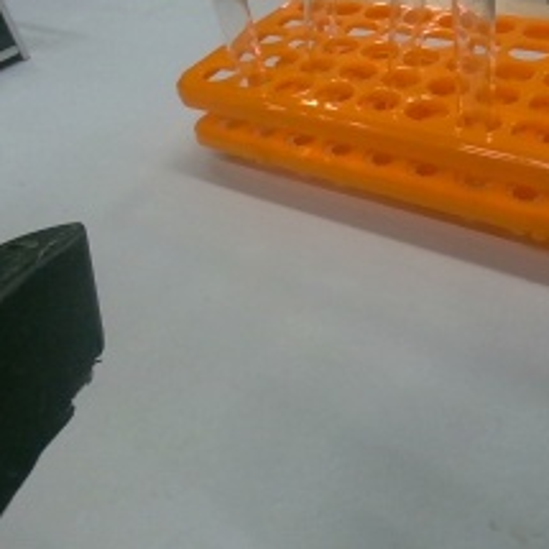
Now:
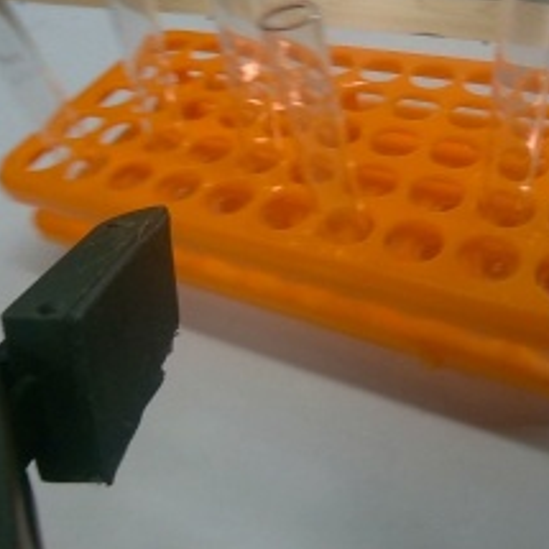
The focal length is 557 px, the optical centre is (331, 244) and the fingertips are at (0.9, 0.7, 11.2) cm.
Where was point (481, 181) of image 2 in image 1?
out of view
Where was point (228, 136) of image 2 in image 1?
[373, 64]
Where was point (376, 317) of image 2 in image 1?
[496, 198]
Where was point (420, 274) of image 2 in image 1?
[539, 155]
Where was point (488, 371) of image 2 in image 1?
out of view
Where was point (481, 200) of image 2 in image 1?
out of view
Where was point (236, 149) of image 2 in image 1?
[381, 72]
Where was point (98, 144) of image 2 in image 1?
[264, 66]
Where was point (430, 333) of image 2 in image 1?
[538, 213]
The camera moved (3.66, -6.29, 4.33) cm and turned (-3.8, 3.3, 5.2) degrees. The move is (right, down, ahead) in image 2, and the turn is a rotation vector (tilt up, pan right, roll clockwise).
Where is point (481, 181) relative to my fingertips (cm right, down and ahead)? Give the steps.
In image 1: out of view, so can't triangulate
Depth by eye ≈ 18.6 cm
Right of the camera = (x - centre x) * depth / focal length = (481 - 331) * 18.6 / 557 = 5.0 cm
Down from the camera = (y - centre y) * depth / focal length = (181 - 244) * 18.6 / 557 = -2.1 cm
From the fingertips = (right, down, depth) - fingertips = (5.0, -2.1, 18.6) - (0.9, 0.7, 11.2) = (4.1, -2.8, 7.4) cm
Would closing now pinch that exact spot? no
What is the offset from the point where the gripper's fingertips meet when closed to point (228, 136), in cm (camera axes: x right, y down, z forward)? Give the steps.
In image 1: (373, 64)
Lens distortion: small
Corrected for the turn = (373, 64) rotated by (3.8, -3.3, -5.2) degrees = (323, 21)
Disparity in y = 21 - 136 = -115 px
Pixels from centre = 21 - 244 = -223 px
Depth = (focal length * move down - pixels from centre * move ahead) / disparity = (557 * (-6.29) - (-223) * 4.33) / (-115) = (-3503.53 - (-965.59)) / (-115) = -2537.94 / (-115) = 22.1 cm
Right of the camera = (x - centre x) * depth / focal length = (228 - 331) * 22.1 / 557 = -4.1 cm
Down from the camera = (y - centre y) * depth / focal length = (136 - 244) * 22.1 / 557 = -4.3 cm
From the fingertips = (right, down, depth) - fingertips = (-4.1, -4.3, 22.1) - (0.9, 0.7, 11.2) = (-5.0, -5.0, 10.9) cm
Would closing now pinch that exact spot? no
